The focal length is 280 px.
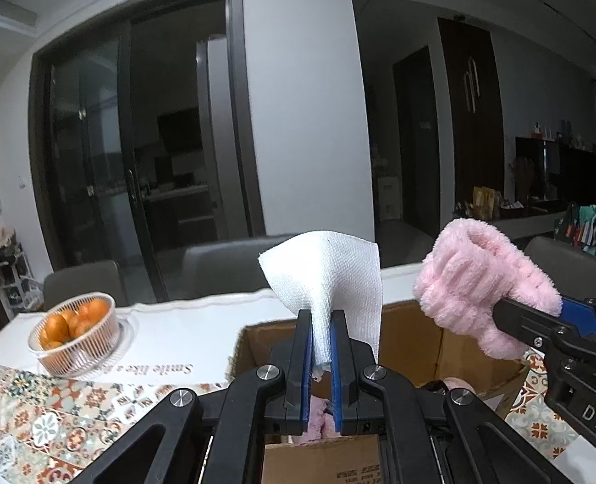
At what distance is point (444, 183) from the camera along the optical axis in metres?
2.413

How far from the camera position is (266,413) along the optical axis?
0.068 metres

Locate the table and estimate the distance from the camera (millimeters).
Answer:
(179, 336), 515 millimeters

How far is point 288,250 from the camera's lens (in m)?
0.149

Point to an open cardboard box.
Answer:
(324, 471)

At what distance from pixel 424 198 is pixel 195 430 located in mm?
3269

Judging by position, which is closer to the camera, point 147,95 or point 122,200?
point 122,200

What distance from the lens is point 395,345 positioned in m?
0.291

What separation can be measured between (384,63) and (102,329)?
389.3 centimetres

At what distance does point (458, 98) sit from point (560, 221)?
161.3cm

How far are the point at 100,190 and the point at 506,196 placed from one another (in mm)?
3447

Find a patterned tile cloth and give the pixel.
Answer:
(49, 416)

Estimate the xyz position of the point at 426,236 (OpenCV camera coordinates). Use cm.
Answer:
(141.8, -6.8, 290.9)

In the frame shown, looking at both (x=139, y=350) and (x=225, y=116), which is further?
(x=225, y=116)

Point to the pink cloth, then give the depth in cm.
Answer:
(475, 283), 11.7 cm

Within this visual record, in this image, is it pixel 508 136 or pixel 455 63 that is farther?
pixel 508 136

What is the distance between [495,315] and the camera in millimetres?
116

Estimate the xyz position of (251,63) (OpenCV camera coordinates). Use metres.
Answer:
(-0.250, -0.887, 1.188)

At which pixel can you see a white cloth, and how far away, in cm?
(328,283), 13.0 cm

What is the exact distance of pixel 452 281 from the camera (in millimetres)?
125

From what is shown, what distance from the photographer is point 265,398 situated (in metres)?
0.072

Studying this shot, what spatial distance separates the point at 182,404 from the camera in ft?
0.210
